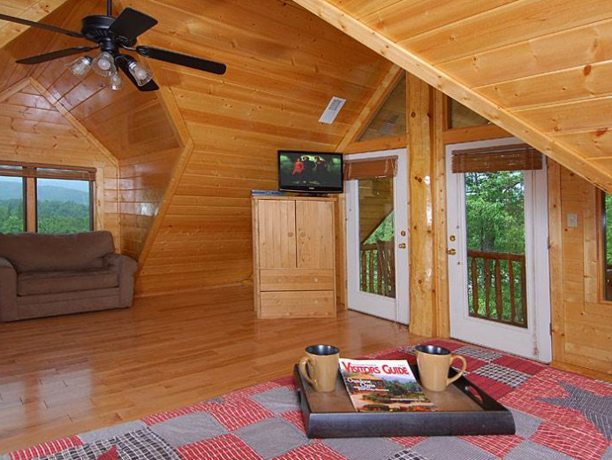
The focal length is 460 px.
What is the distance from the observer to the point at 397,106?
4681 mm

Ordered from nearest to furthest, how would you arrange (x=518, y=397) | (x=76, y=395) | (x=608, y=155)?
(x=518, y=397) → (x=608, y=155) → (x=76, y=395)

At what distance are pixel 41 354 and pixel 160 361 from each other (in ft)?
3.36

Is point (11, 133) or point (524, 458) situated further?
point (11, 133)

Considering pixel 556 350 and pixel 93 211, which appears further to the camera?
pixel 93 211

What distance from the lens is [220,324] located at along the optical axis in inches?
182

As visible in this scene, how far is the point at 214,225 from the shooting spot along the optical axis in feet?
19.0

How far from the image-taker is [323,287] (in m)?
4.89

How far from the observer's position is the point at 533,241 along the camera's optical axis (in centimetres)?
349

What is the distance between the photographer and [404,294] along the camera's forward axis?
180 inches

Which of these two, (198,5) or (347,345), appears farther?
(347,345)

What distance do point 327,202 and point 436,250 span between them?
1.38 m

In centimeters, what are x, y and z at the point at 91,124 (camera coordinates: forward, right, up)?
(558, -262, 129)

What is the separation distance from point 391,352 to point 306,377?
390mm

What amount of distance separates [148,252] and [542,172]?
438 centimetres

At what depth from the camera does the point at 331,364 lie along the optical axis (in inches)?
40.8

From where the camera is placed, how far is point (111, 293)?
17.1ft

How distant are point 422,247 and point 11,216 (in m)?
4.89

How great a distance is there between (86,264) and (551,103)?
207 inches

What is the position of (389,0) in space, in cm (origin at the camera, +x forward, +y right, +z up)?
(178, 32, 90)

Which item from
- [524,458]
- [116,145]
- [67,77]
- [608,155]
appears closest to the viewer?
[524,458]

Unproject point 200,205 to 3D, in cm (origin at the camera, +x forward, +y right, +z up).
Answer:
(535, -123, 28)

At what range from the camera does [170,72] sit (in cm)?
369
